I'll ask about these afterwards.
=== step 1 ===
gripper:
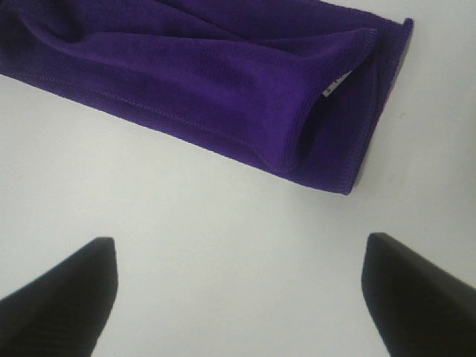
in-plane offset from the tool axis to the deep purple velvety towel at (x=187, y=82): Left 0.029 m and up 0.038 m
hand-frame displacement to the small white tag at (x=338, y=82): Right 0.059 m, up 0.041 m and forward 0.110 m
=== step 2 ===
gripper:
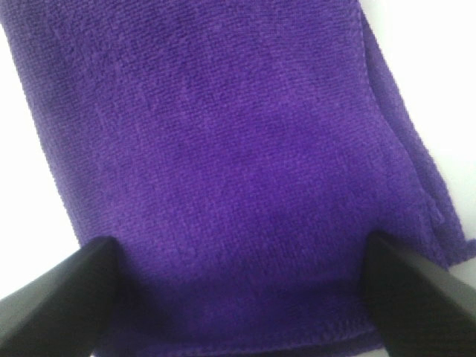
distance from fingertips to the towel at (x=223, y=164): 0.035 m
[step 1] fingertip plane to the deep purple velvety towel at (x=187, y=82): 0.134 m
